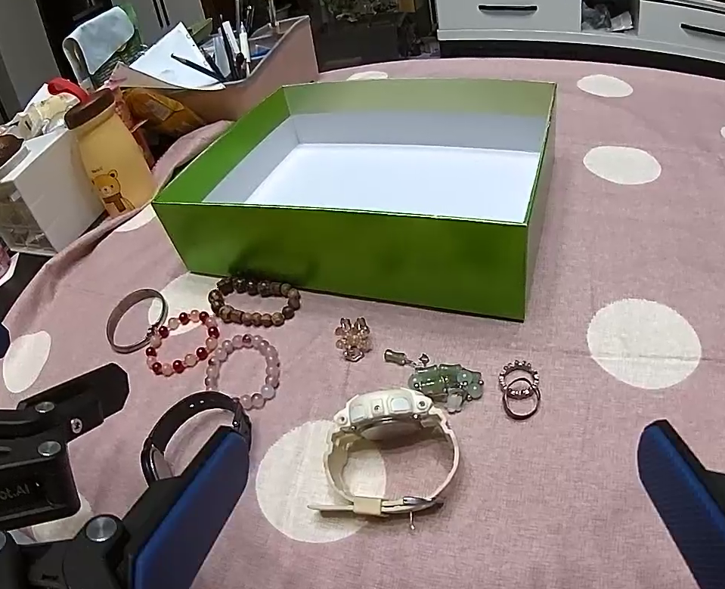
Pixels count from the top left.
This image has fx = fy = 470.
Is point (170, 280) nearer to the camera than point (456, 11), or the other way round? point (170, 280)
What margin of depth does point (383, 10) have over point (553, 482)? Give it in millimetres. Roughly is fine. Say it as you would aloud. one thousand six hundred thirty-five millimetres
What's the z-distance of point (416, 254) from the camera? Give it in millimetres. Roughly is fine. Say it as you would aloud. two hundred sixty-one millimetres
